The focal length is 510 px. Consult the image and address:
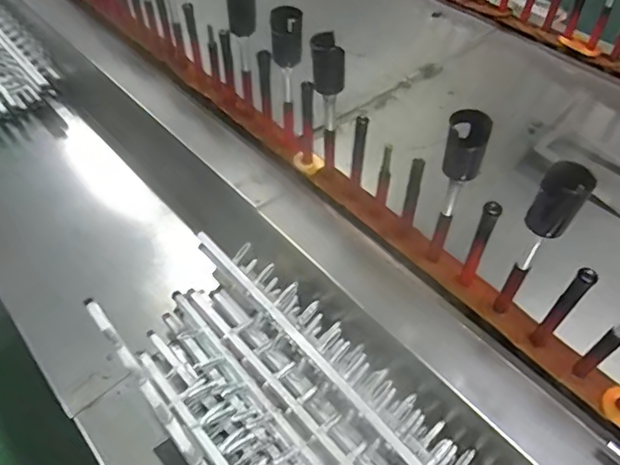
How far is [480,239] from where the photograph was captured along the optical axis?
600 millimetres

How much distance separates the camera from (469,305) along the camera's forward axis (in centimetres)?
64.2

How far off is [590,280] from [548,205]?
91 mm

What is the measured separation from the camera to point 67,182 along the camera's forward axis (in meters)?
1.169

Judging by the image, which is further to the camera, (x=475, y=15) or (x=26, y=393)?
(x=26, y=393)

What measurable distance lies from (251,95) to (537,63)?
60.6 centimetres

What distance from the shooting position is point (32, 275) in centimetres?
110.8

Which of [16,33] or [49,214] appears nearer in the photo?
[49,214]

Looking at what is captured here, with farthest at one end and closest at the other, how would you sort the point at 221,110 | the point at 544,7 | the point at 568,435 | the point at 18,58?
the point at 18,58 → the point at 544,7 → the point at 221,110 → the point at 568,435

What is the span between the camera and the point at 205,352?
73.2cm

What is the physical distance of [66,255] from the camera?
1.142m

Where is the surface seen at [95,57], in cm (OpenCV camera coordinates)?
(-50.3, -41.0, 119.3)

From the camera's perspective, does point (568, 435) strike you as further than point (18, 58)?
No

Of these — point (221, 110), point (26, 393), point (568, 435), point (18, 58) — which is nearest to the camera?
point (568, 435)

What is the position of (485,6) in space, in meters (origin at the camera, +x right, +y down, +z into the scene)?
(0.388, -0.500, 1.129)

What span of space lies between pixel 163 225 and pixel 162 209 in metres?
0.050

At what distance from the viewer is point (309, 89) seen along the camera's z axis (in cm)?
72.5

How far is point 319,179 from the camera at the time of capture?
78.3 centimetres

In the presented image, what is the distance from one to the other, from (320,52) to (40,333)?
2.802ft

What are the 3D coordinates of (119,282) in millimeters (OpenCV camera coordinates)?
(-427, 113, 1144)

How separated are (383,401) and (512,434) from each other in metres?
0.168

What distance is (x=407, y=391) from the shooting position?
0.676 m

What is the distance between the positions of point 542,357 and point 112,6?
3.578ft
